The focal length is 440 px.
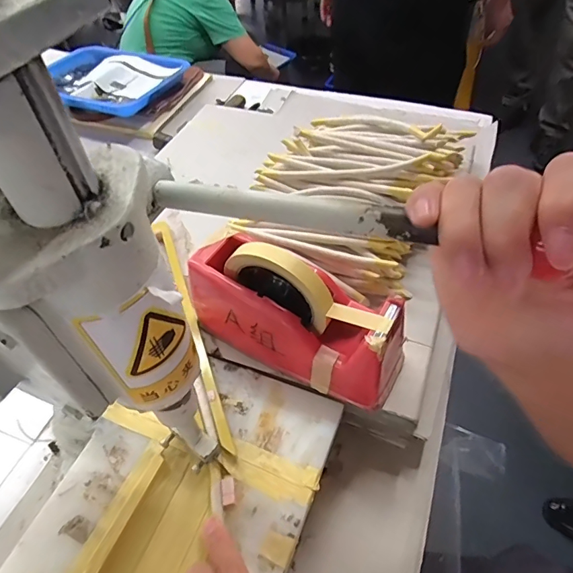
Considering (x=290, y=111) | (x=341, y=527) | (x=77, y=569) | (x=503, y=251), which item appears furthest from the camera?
(x=290, y=111)

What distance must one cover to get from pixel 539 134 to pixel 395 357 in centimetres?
173.2

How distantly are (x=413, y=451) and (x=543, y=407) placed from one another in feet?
0.483

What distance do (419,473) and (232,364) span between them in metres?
0.206

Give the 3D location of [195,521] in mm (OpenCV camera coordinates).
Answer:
(-72, 185, 343)

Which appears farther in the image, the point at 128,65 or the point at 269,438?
the point at 128,65

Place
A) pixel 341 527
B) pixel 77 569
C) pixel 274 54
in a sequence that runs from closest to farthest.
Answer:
pixel 77 569 < pixel 341 527 < pixel 274 54

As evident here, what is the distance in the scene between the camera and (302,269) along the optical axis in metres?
0.342

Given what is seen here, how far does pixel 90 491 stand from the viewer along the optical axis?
358mm

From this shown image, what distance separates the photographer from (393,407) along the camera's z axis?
0.392 meters

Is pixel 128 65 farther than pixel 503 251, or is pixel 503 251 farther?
pixel 128 65

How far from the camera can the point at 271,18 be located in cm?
249.1

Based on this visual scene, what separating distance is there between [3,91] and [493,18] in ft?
3.911

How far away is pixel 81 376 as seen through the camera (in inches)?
8.10

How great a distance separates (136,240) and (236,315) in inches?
8.78

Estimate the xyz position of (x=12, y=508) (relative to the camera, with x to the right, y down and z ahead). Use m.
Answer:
(-0.258, 0.209, 0.409)

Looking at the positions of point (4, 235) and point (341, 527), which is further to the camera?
point (341, 527)

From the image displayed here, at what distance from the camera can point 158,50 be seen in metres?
1.467

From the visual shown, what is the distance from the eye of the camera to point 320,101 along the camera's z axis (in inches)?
30.13

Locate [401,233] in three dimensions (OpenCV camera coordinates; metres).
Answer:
(0.057, -0.026, 0.217)

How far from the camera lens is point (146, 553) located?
1.083ft

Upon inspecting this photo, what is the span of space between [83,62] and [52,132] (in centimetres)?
90.2

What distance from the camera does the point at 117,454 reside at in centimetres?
37.8
